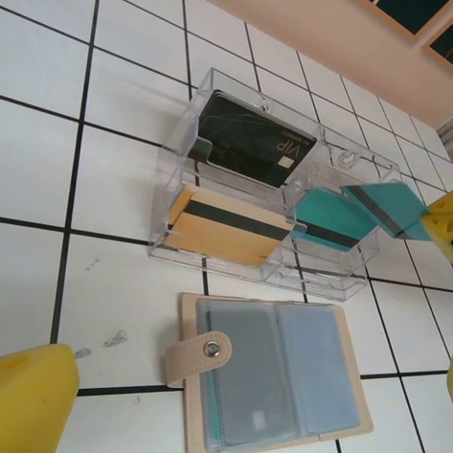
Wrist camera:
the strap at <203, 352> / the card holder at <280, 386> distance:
3 inches.
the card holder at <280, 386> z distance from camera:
11 inches.
